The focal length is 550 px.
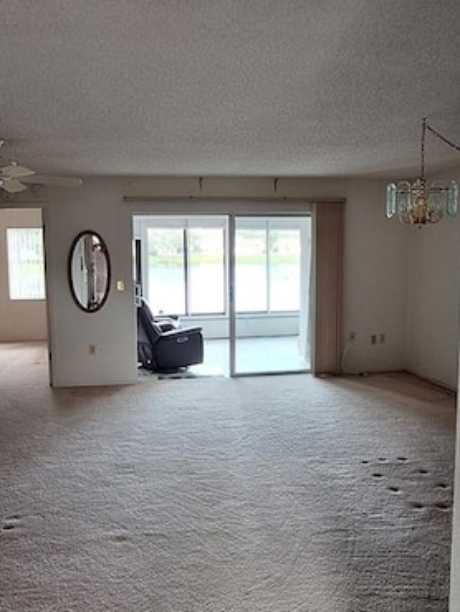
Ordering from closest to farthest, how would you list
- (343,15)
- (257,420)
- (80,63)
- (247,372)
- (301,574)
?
(343,15) → (80,63) → (301,574) → (257,420) → (247,372)

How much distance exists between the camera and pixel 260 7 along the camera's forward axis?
1.79 m

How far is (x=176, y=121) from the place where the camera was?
3325mm

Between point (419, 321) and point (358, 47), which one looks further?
point (419, 321)

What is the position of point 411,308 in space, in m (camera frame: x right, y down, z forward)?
(2.15, 0.04, 6.73)

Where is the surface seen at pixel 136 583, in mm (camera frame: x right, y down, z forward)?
(-451, 1317, 2558)

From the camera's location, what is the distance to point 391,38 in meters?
2.10

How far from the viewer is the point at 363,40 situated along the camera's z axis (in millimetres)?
2114

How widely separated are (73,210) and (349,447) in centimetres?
359

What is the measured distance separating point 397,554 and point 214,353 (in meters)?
5.05

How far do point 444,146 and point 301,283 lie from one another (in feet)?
10.4

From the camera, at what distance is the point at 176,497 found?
11.2 ft

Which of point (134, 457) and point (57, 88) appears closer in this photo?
point (57, 88)

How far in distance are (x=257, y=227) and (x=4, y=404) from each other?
4881 mm

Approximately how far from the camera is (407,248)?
21.9 feet

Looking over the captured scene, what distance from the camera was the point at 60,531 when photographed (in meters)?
2.99

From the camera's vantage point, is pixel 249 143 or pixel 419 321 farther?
pixel 419 321

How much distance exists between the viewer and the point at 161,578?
2600mm

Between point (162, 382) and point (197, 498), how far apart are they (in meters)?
2.66

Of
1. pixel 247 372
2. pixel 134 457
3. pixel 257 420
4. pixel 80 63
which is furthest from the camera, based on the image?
pixel 247 372

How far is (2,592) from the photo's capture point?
2.45 meters

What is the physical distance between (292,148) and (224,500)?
103 inches

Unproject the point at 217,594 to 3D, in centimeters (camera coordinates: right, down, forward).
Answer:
(-6, 132, 249)
